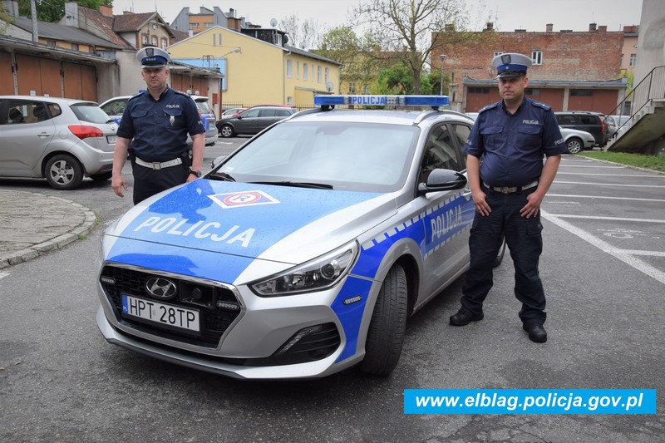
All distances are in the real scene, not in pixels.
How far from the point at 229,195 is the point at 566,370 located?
2.40 metres

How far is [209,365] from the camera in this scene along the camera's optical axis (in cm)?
288

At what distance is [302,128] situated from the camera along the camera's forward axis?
182 inches

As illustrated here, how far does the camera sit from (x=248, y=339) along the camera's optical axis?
2.77 meters

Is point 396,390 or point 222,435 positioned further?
point 396,390

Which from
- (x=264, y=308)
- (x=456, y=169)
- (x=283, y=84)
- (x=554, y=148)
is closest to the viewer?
(x=264, y=308)

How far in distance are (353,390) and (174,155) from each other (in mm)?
2578

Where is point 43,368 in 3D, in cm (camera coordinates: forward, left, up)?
(342, 172, -88)

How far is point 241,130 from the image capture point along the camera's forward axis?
27750 mm

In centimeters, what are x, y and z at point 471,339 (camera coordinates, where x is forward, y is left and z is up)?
(407, -99, -84)

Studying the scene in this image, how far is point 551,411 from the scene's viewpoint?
3117mm

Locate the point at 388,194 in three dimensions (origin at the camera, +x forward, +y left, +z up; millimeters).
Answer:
(3678, -359, 170)

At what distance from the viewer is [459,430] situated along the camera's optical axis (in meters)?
2.88

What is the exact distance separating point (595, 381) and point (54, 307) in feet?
12.8

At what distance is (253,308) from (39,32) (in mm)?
44472

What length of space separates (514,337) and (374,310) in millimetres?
1528

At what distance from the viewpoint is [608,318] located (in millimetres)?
4543

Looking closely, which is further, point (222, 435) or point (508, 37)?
point (508, 37)

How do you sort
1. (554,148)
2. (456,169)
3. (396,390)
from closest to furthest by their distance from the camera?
(396,390), (554,148), (456,169)

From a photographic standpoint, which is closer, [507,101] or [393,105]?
[507,101]

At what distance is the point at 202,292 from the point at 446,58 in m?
59.1

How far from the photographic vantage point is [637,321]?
14.7 feet

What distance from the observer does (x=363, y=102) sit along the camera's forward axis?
17.0 ft
